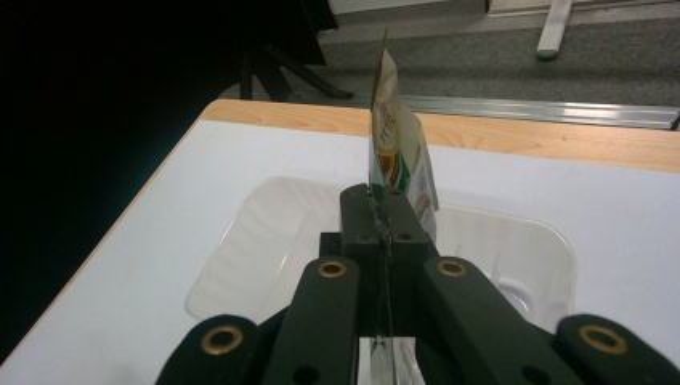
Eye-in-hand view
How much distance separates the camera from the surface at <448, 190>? roughly 34 cm
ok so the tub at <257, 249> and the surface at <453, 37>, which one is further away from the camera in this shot the surface at <453, 37>
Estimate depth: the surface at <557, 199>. roughly 30 cm
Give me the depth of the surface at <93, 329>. roughly 39 cm
